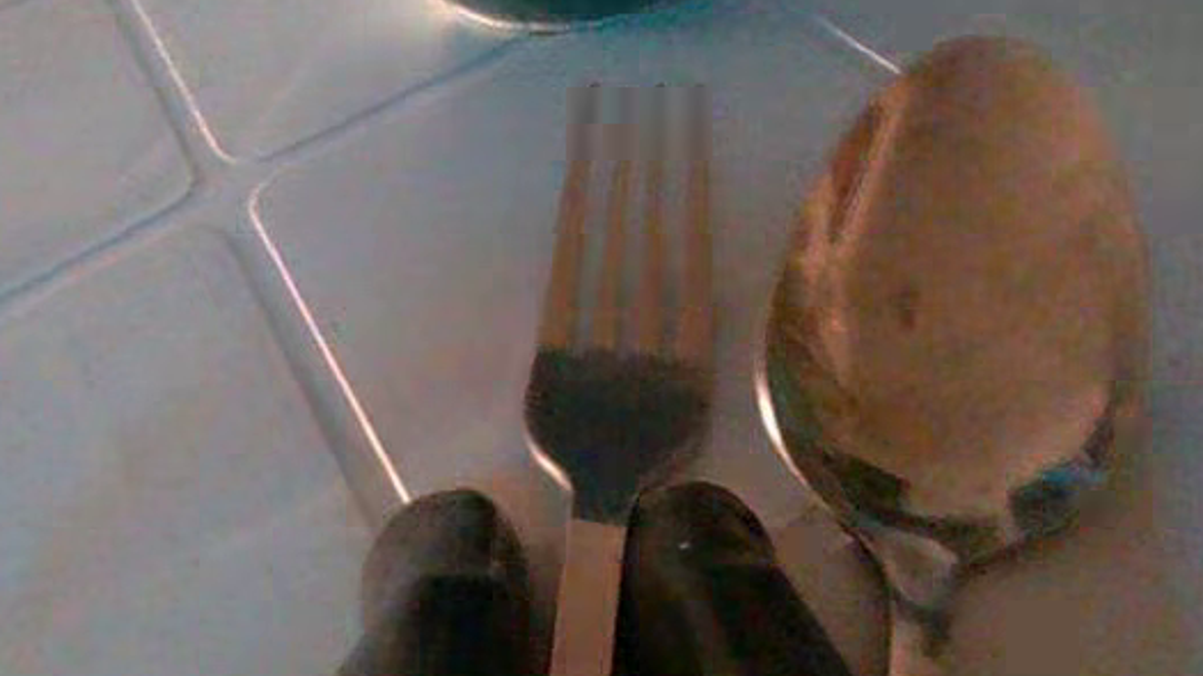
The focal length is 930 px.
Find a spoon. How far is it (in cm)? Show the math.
Position in the image: (965, 319)
Opposite edges: (777, 277), (1103, 473)
Apparent span = sqrt((1103 - 777)^2 + (473 - 277)^2) = 380 px
Actual span: about 3.9 cm
Depth = focal length * actual span / apparent span = 930 * 3.9 / 380 = 9.5 cm
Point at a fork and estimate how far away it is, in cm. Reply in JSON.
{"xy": [612, 310], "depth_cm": 12.1}
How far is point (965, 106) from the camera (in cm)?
10.4
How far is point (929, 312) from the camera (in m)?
0.100
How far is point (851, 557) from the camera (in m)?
0.096
